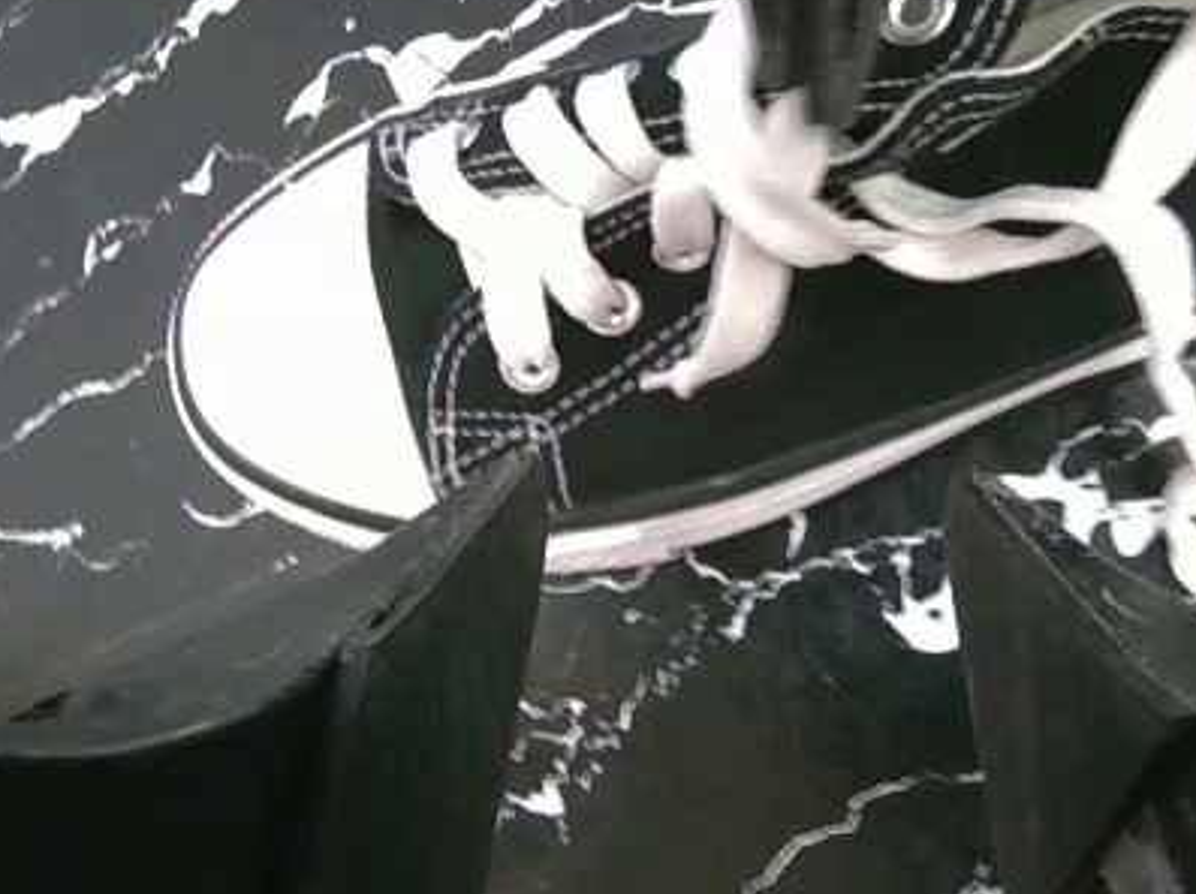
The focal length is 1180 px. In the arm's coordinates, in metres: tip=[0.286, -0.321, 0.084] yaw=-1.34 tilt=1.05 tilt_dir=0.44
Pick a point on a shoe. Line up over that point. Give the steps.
Shoe: pixel (372, 347)
Spot straight below the gripper: (875, 513)
Gap right in the picture: about -0.075 m
Gap up in the picture: about 0.026 m
Picture right, in the arm's axes = (cos(yaw), sin(yaw)) = (cos(-1.34), sin(-1.34)) = (0.229, -0.973)
Picture up, in the arm's axes = (-sin(yaw), cos(yaw)) = (0.973, 0.229)
Move = gap right * picture right + gap up * picture up = -0.075 * (0.229, -0.973) + 0.026 * (0.973, 0.229) = (0.008, 0.079) m
Goal = tip + move = (0.286, -0.321) + (0.008, 0.079) = (0.294, -0.242) m
Length of the move = sqrt(0.008^2 + 0.079^2) = 0.079 m
Already lined up (within 0.02 m)? 0.079 >= 0.02, so no
